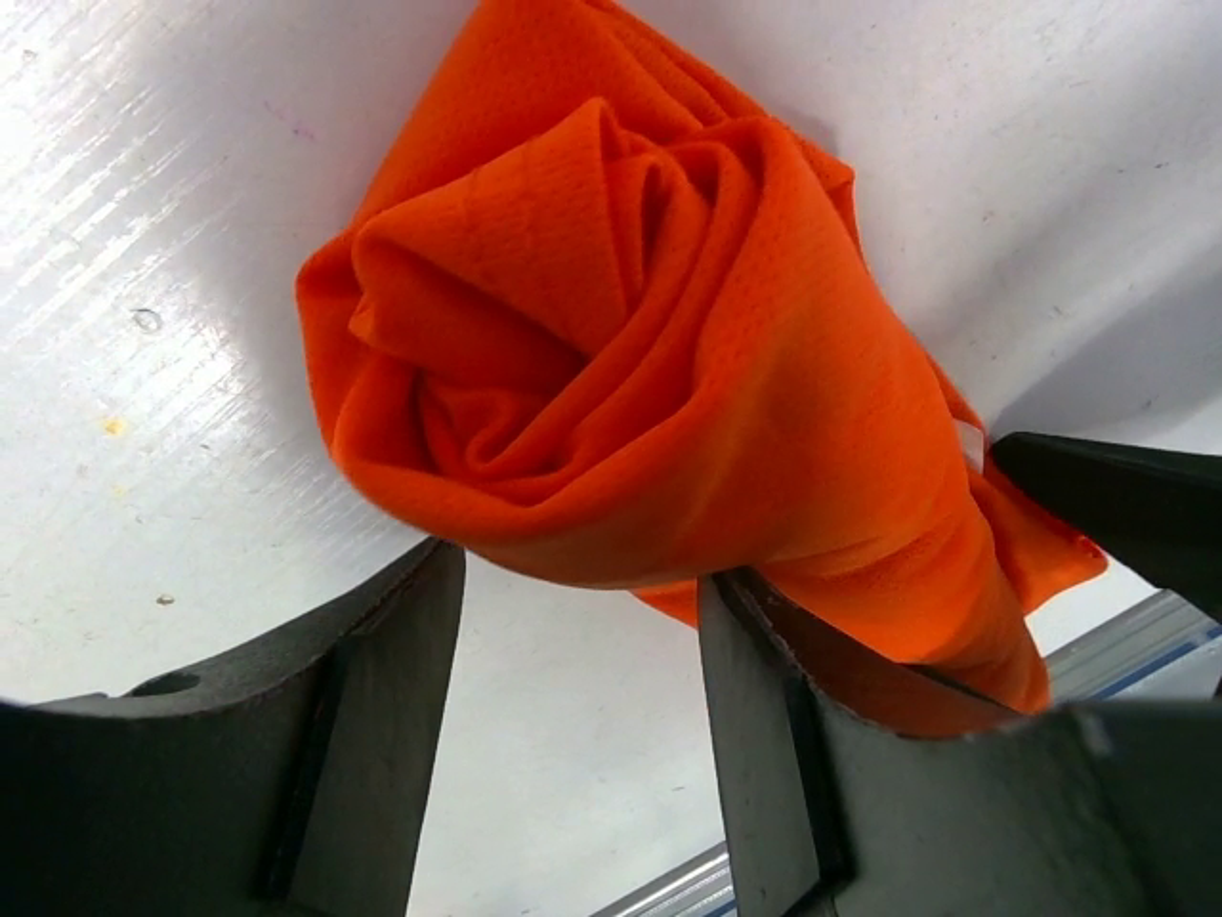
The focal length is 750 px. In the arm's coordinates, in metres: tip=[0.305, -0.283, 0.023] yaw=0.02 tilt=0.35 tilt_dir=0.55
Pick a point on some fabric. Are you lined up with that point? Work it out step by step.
Fabric: at (608, 354)
Spot straight below the gripper: (559, 500)
Offset right in the image ≈ -0.002 m
Offset up in the image ≈ 0.060 m
Image right, in the arm's axes = (cos(yaw), sin(yaw)) = (cos(0.02), sin(0.02)) = (1.000, 0.020)
Image up, in the arm's axes = (-sin(yaw), cos(yaw)) = (-0.020, 1.000)
Move = offset right × image right + offset up × image up = -0.002 × (1.000, 0.020) + 0.060 × (-0.020, 1.000) = (-0.003, 0.060) m
Goal = tip + move = (0.305, -0.283) + (-0.003, 0.060) = (0.302, -0.223) m
Distance to move = √((-0.003)² + 0.060²) = 0.060 m
Lined up (within 0.02 m)? 0.060 ≥ 0.02, so no
